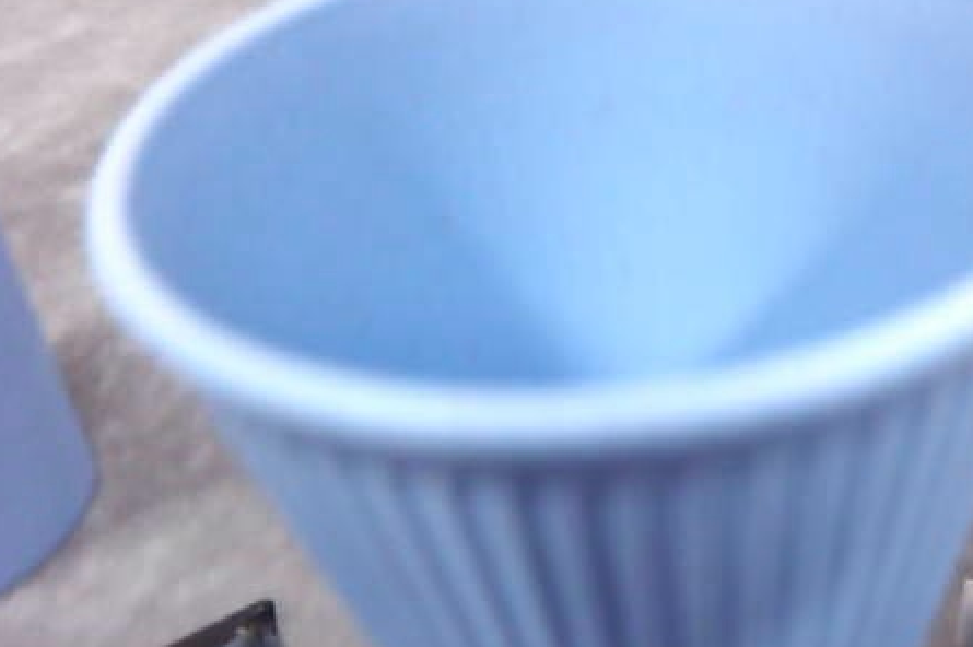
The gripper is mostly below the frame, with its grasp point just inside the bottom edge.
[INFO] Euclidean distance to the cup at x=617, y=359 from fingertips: 0.039 m
